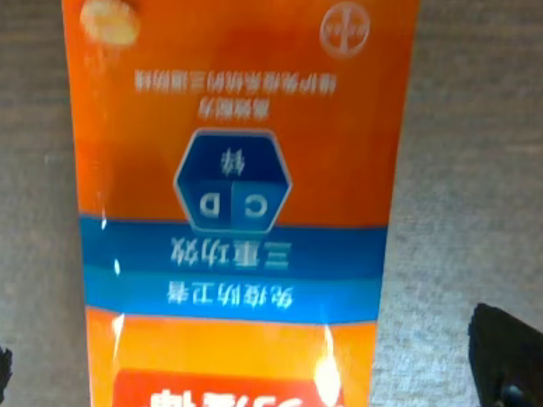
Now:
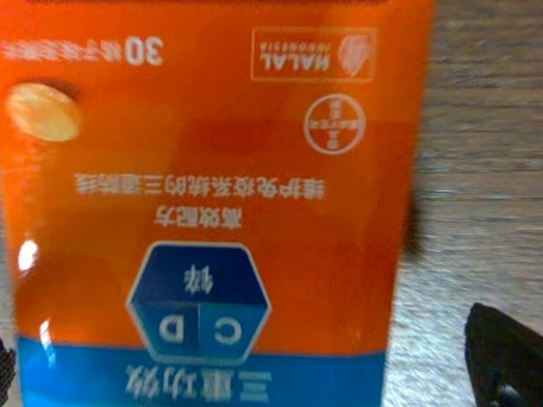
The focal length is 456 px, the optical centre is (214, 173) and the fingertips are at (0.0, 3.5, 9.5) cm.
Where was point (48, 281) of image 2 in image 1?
[108, 166]
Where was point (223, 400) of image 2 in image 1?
[250, 268]
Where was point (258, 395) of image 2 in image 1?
[280, 262]
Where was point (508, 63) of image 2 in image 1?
[499, 0]
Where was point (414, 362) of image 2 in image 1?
[414, 272]
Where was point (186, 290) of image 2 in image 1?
[223, 170]
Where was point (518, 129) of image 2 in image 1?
[508, 59]
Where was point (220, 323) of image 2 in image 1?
[250, 200]
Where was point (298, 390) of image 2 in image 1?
[314, 258]
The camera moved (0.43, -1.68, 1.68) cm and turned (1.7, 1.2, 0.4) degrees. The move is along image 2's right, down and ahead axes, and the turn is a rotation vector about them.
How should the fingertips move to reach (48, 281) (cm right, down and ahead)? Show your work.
Match in image 1: (108, 166)
Lens distortion: small
Corrected for the turn = (108, 166) rotated by (-1.7, -1.2, -0.4) degrees = (98, 180)
Disparity in y = 180 − 281 = -101 px
Pixels from centre = 180 − 173 = 7 px
Depth = (focal length × move down − pixels from centre × move ahead) ÷ disparity = (456 × (-1.68) − 7 × 1.68) ÷ (-101) = (-766.08 − 11.76) ÷ (-101) = -777.84 ÷ (-101) = 7.7 cm
Right of the camera = (x − centre x) × depth ÷ focal length = (48 − 214) × 7.7 ÷ 456 = -2.8 cm
Down from the camera = (y − centre y) × depth ÷ focal length = (281 − 173) × 7.7 ÷ 456 = 1.8 cm
From the fingertips = (right, down, depth) − fingertips = (-2.8, 1.8, 7.7) − (0.0, 3.5, 9.5) = (-2.8, -1.7, -1.8) cm
If I closed now, would that point be between the fingertips? no
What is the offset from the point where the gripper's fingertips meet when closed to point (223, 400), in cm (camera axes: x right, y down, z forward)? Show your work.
Match in image 1: (250, 268)
Lens distortion: small
Corrected for the turn = (250, 268) rotated by (-1.7, -1.2, -0.4) degrees = (241, 282)
Disparity in y = 282 − 400 = -118 px
Pixels from centre = 282 − 173 = 109 px
Depth = (focal length × move down − pixels from centre × move ahead) ÷ disparity = (456 × (-1.68) − 109 × 1.68) ÷ (-118) = (-766.08 − 183.12) ÷ (-118) = -949.2 ÷ (-118) = 8.0 cm
Right of the camera = (x − centre x) × depth ÷ focal length = (223 − 214) × 8.0 ÷ 456 = 0.2 cm
Down from the camera = (y − centre y) × depth ÷ focal length = (400 − 173) × 8.0 ÷ 456 = 4.0 cm
From the fingertips = (right, down, depth) − fingertips = (0.2, 4.0, 8.0) − (0.0, 3.5, 9.5) = (0.2, 0.5, -1.5) cm
If I closed now, would that point be between the fingertips? yes
